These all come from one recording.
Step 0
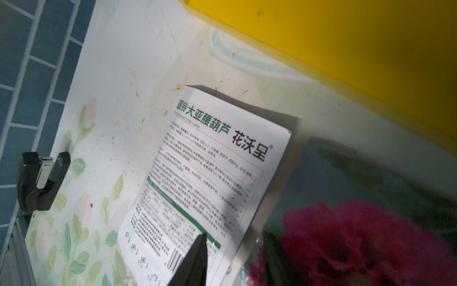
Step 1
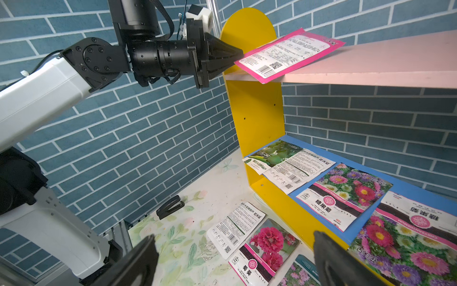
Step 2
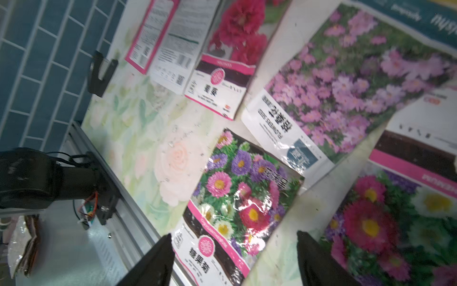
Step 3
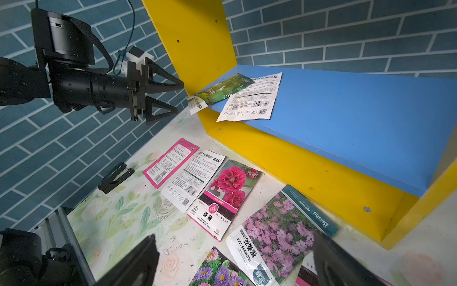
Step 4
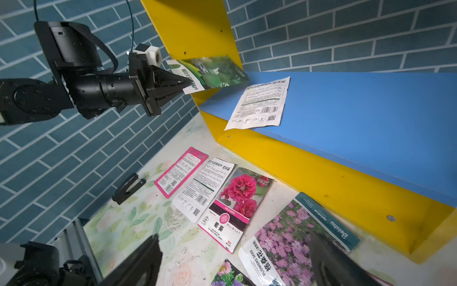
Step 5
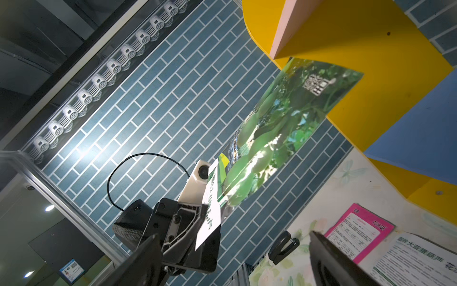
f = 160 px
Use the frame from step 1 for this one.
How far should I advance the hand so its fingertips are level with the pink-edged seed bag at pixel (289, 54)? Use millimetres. around 271 mm
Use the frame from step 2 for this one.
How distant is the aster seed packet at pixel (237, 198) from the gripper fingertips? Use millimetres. around 93 mm
